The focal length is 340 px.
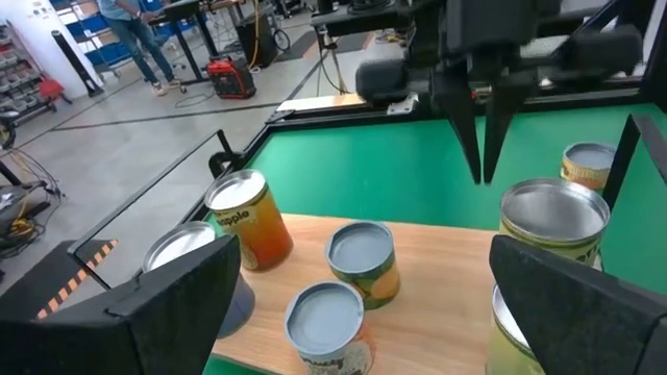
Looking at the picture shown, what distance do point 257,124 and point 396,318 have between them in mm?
2960

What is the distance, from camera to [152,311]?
6.4cm

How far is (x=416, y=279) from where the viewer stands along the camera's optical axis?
33.3 cm

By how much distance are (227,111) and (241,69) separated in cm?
48.1

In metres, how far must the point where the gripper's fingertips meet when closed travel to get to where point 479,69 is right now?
0.182

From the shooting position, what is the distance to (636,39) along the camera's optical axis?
0.206m

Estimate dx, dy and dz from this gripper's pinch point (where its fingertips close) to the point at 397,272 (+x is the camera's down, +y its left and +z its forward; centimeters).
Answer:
(5.9, -4.8, 21.3)

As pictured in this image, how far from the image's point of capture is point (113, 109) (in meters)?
4.578

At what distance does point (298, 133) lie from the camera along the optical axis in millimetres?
759

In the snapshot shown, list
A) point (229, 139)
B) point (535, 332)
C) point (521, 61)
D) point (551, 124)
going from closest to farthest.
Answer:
point (535, 332), point (521, 61), point (551, 124), point (229, 139)

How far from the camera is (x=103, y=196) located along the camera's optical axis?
268.5 centimetres

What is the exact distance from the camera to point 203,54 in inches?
185.30

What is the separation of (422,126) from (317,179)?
23.4cm

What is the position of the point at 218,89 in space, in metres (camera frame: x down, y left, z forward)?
(-1.139, 1.323, 3.769)

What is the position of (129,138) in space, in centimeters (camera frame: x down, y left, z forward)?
(-56.1, 220.0, 356.5)

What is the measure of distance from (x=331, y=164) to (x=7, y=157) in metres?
3.954

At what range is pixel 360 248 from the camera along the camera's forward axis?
0.314 m

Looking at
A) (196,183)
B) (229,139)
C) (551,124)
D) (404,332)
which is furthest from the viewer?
(229,139)

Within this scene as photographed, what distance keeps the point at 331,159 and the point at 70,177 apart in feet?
11.498

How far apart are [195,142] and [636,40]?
327.7 centimetres

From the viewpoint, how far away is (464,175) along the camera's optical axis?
0.513 metres

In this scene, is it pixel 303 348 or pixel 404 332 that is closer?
pixel 303 348

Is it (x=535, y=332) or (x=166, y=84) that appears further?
(x=166, y=84)

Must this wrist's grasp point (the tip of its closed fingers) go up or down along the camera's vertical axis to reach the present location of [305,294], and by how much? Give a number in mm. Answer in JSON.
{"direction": "down", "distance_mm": 68}

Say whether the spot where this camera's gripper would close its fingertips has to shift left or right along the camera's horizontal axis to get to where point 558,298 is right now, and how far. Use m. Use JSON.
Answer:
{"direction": "right", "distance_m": 0.042}

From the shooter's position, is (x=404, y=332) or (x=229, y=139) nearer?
(x=404, y=332)

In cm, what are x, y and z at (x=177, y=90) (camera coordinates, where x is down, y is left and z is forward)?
(-137.0, 216.1, 456.9)
